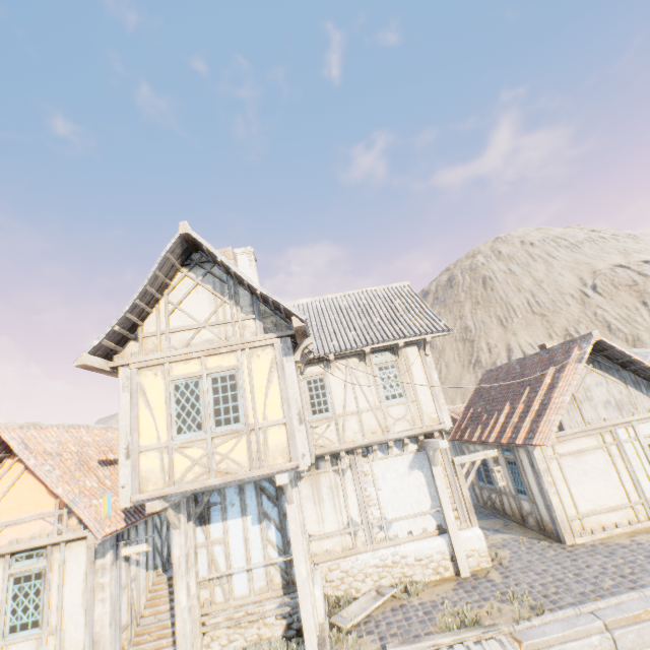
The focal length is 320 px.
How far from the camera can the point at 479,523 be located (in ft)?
42.8

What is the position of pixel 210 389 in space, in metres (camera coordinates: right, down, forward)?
(-2.68, 1.51, 7.63)

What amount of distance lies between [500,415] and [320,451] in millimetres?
8208

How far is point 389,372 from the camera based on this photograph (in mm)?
10969

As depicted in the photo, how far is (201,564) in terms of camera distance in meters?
8.34

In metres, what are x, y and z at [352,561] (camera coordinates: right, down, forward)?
(0.82, 6.96, 9.59)

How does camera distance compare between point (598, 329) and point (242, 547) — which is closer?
point (242, 547)

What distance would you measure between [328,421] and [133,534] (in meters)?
6.36

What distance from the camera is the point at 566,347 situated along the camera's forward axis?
473 inches

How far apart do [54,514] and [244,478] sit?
5.49m

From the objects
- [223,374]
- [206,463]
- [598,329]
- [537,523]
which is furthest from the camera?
[598,329]

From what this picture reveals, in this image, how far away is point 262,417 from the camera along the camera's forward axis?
743 cm

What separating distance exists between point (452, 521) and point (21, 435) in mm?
12058

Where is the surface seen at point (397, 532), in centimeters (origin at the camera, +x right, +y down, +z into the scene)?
(224, 640, 1001)

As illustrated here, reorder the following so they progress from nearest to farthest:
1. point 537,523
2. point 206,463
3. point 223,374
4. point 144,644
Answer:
1. point 206,463
2. point 223,374
3. point 144,644
4. point 537,523

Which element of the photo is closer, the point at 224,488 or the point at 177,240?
the point at 177,240

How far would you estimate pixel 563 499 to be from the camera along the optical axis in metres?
10.3

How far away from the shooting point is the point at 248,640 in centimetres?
784

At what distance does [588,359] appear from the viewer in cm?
1160

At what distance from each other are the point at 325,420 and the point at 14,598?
8.71m

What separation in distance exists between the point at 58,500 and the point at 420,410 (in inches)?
407

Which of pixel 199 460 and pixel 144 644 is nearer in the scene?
pixel 199 460

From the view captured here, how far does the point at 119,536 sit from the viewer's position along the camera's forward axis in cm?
856
